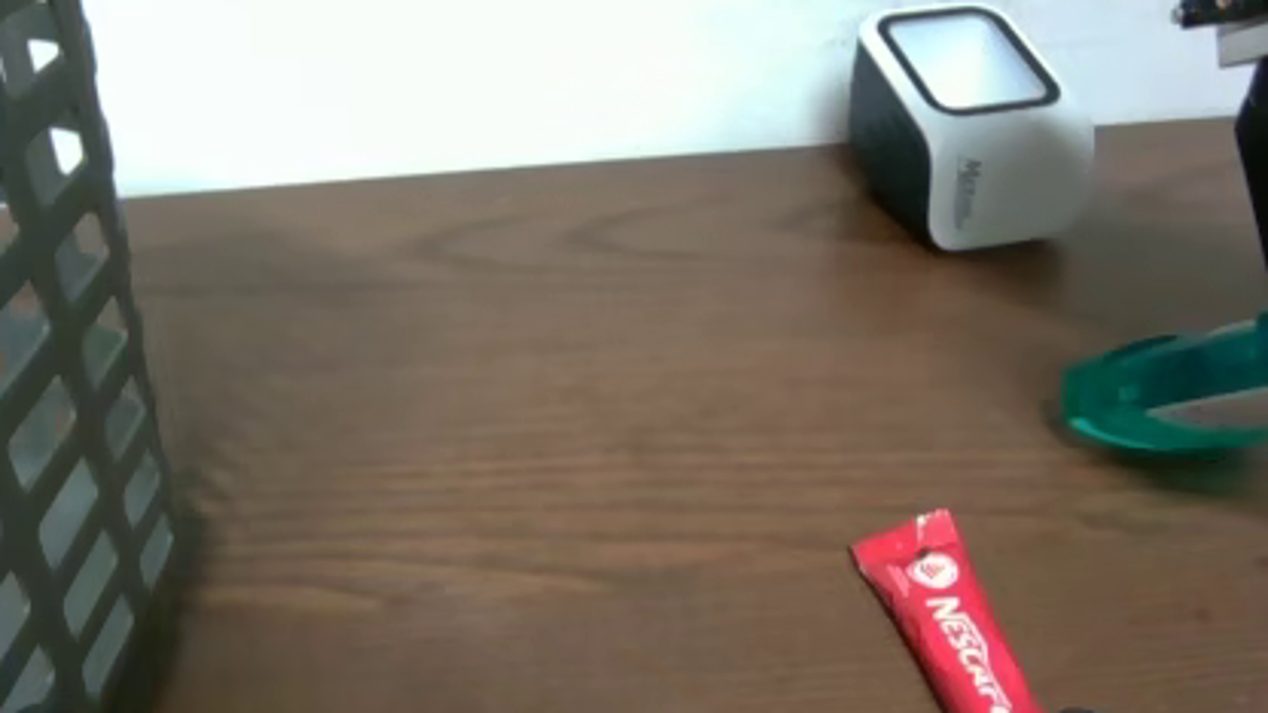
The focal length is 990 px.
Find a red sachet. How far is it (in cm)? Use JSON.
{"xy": [912, 562], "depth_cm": 31.3}
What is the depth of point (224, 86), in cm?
55.5
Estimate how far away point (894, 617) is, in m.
0.312
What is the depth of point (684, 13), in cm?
55.2
